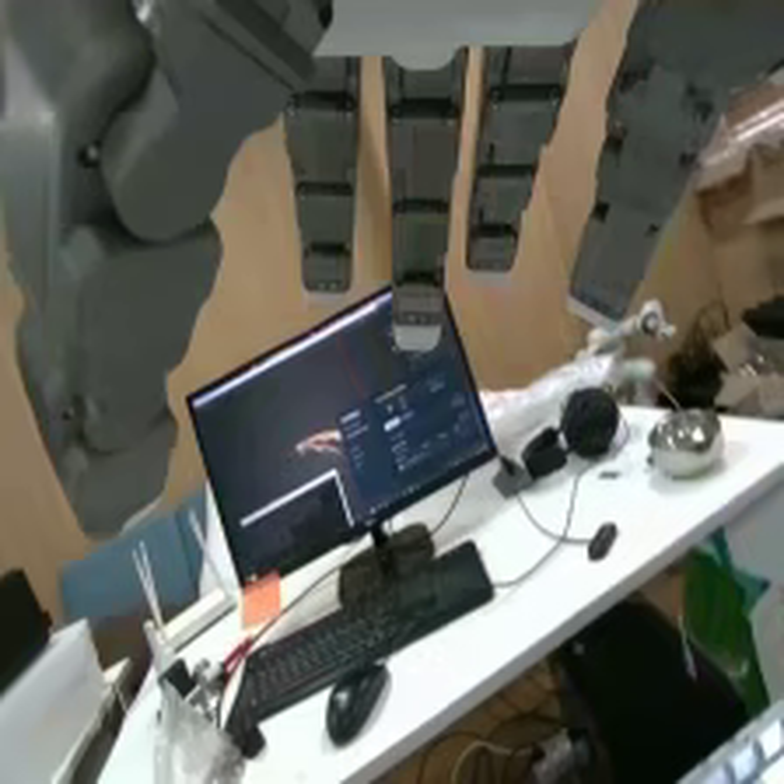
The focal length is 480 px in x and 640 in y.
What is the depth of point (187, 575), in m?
2.16
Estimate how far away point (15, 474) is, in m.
2.37
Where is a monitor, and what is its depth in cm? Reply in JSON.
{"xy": [316, 442], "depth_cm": 95.8}
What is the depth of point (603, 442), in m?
0.98
